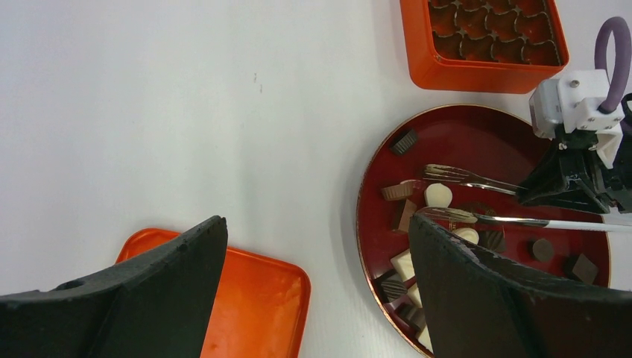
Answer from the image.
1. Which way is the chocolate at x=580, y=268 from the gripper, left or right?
right
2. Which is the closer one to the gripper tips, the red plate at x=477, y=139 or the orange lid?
the orange lid
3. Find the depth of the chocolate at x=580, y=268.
0.361 m
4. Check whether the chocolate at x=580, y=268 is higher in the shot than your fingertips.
no
